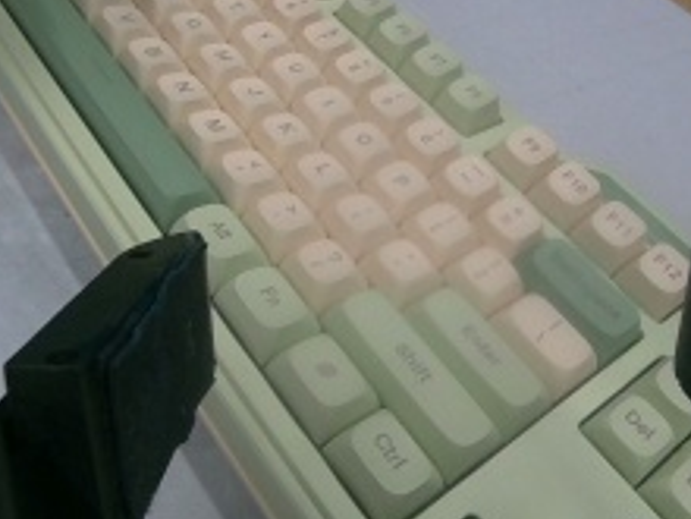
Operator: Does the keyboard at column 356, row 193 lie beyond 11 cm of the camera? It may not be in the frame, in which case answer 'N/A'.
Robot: Yes
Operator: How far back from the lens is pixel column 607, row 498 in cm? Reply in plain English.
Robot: Depth: 15 cm.
